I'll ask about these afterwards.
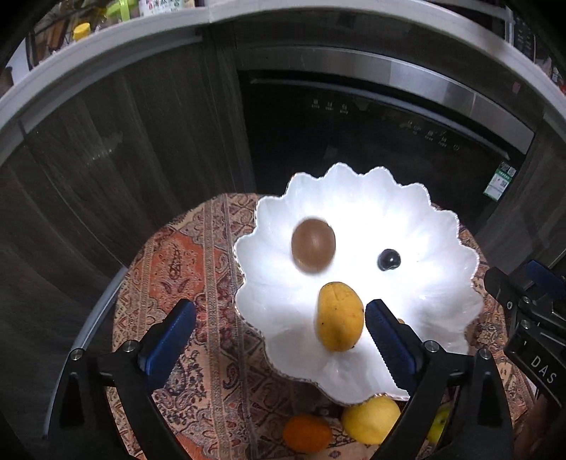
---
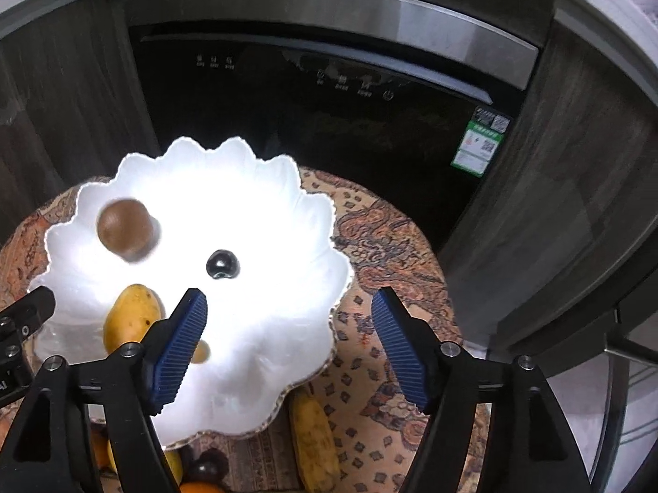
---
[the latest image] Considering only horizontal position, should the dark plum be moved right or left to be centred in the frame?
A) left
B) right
B
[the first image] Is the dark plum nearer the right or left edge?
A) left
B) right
B
